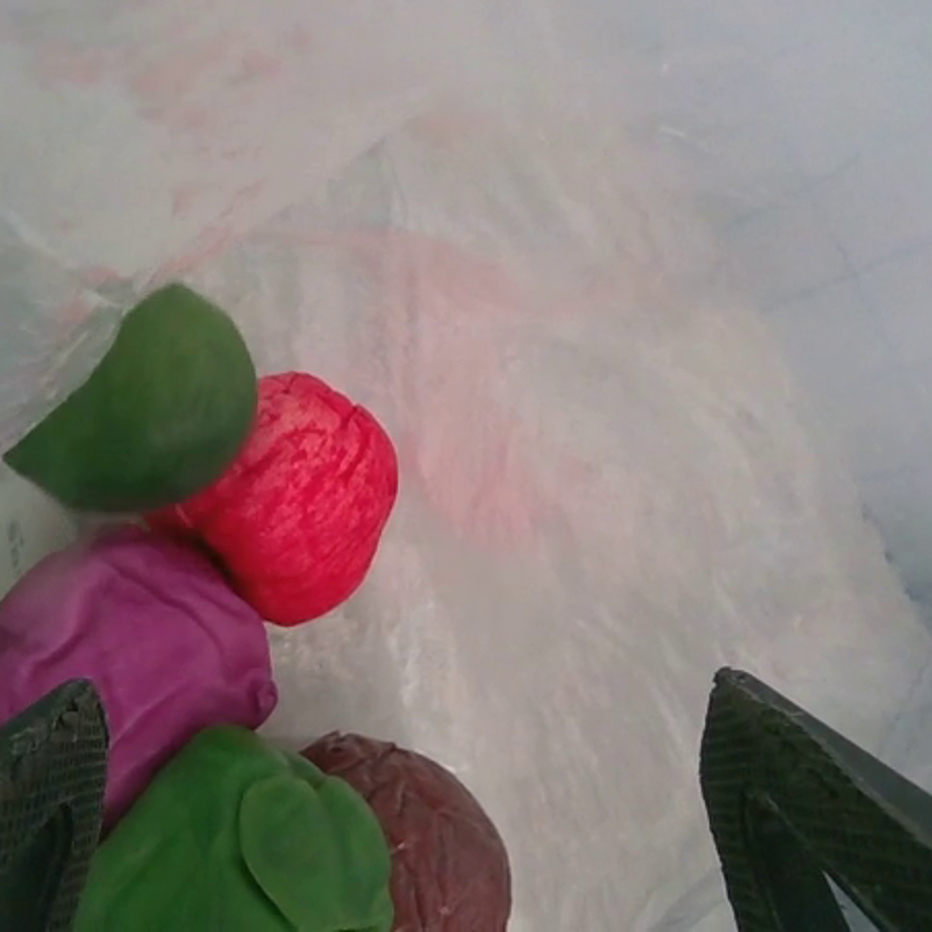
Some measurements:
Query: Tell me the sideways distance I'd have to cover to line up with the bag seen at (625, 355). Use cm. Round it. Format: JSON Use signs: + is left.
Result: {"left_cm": -11}
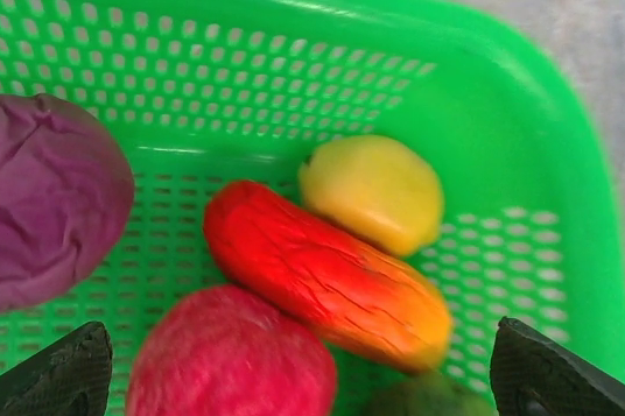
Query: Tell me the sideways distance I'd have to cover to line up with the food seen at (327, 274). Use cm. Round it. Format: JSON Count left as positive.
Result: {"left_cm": -1}
